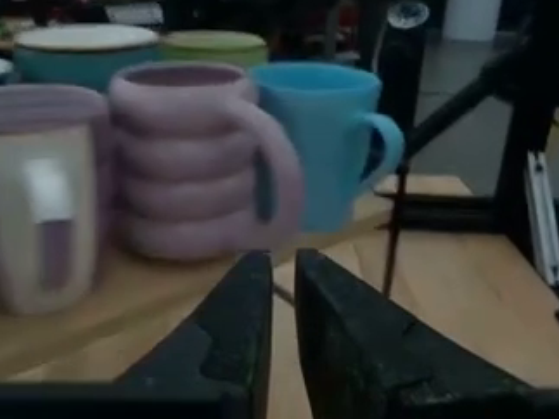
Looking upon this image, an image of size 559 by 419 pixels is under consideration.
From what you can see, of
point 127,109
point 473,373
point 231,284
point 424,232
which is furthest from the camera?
point 424,232

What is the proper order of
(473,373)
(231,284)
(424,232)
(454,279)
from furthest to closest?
(424,232), (454,279), (231,284), (473,373)

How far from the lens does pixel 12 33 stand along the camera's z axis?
8.650 feet

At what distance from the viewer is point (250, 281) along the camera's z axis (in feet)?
0.296

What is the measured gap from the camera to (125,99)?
281 mm

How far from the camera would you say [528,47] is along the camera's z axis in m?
0.614

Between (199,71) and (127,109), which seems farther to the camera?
(199,71)

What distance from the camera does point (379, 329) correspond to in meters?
0.074

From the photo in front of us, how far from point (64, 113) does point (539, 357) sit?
1.450ft

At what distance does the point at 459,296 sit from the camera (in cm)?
58.3

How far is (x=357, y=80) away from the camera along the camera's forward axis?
380mm

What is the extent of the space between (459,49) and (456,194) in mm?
4426

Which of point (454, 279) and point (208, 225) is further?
point (454, 279)

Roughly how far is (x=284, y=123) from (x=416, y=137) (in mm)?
355

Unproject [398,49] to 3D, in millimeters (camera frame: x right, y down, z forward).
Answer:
(362, -490, 1718)

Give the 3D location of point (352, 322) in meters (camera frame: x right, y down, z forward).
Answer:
(0.009, 0.015, 0.076)

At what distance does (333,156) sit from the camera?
1.129ft

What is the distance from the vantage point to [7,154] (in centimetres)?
22.5

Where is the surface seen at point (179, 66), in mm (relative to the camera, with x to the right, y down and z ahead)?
(-60, -85, 326)

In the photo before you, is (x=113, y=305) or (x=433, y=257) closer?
(x=113, y=305)

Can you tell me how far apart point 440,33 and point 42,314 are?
17.267ft

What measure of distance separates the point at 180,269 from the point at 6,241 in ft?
0.364

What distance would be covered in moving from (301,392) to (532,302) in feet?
0.902
